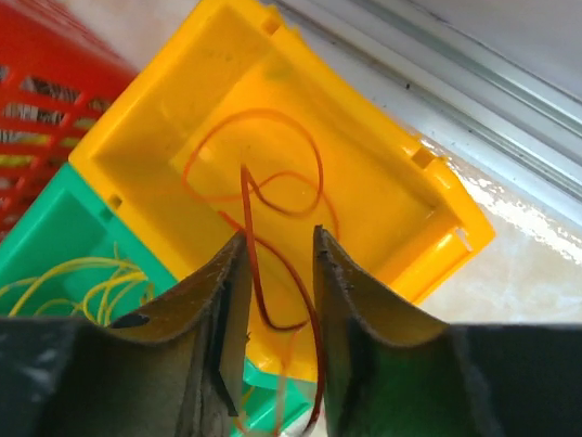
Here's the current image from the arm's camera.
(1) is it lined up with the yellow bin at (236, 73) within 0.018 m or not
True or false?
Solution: False
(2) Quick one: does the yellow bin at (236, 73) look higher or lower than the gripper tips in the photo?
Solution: Higher
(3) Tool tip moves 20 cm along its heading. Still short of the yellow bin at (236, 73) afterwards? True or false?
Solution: False
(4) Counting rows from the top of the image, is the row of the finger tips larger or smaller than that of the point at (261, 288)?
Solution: Smaller
